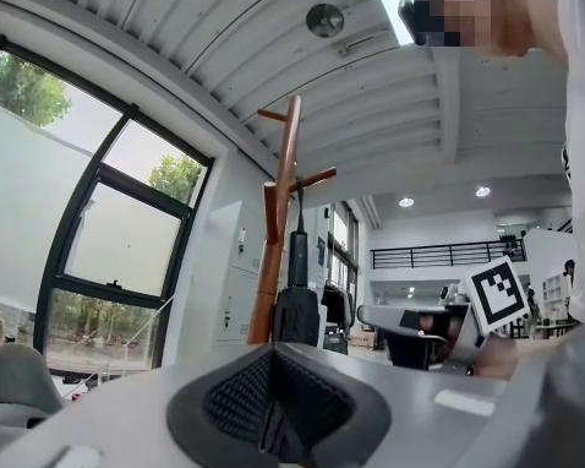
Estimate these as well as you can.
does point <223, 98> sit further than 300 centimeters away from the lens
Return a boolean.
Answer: False
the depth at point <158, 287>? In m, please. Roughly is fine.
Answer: About 1.28 meters.
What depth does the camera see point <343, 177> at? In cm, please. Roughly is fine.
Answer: That's 244 centimeters.
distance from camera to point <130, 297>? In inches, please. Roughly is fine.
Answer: Somewhere near 41 inches.
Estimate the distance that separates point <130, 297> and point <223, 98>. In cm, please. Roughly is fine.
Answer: Best guess: 195 centimeters.
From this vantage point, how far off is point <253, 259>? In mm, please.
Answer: Around 1242 millimeters.
